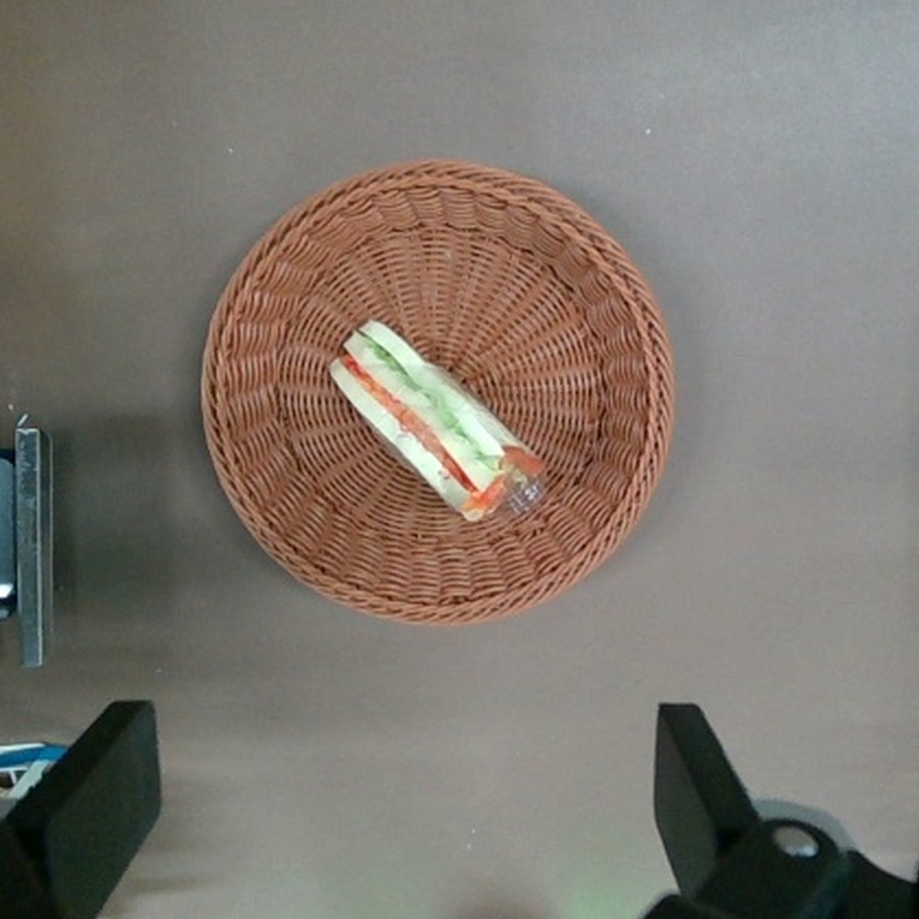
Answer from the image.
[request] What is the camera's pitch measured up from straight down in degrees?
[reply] 16°.
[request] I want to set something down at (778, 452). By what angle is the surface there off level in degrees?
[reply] 0°.
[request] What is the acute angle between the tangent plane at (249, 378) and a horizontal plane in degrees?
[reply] 59°.
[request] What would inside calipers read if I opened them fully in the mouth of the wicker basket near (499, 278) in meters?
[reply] 0.28 metres.
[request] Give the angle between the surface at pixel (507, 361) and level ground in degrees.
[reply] 2°.
